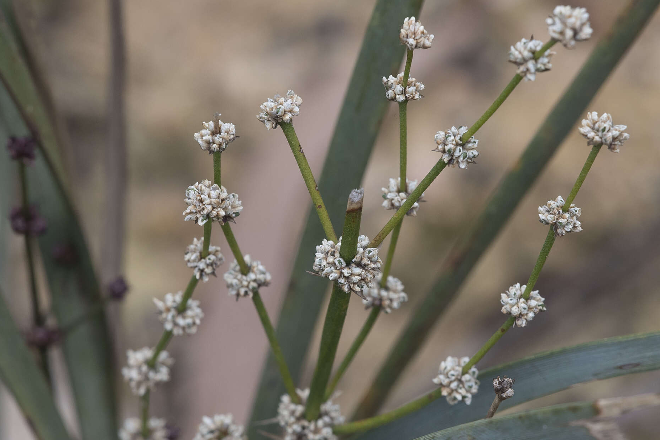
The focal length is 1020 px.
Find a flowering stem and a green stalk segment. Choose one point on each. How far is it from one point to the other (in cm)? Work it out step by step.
Flowering stem: at (442, 164), depth ≈ 20.0 cm
Green stalk segment: at (335, 310), depth ≈ 20.9 cm
Difference across the image ≈ 3.6 cm
Depth difference = 20.9 - 20.0 = 0.9 cm
Total distance = √(difference across the image² + depth difference²) = √(3.6² + 0.9²) = 3.7 cm
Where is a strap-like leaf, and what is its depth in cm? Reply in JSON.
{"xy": [78, 312], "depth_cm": 29.0}
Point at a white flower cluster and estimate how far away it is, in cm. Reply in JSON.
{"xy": [344, 270], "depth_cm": 19.7}
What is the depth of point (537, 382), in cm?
22.2
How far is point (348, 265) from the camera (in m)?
0.198
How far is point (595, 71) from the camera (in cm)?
26.5
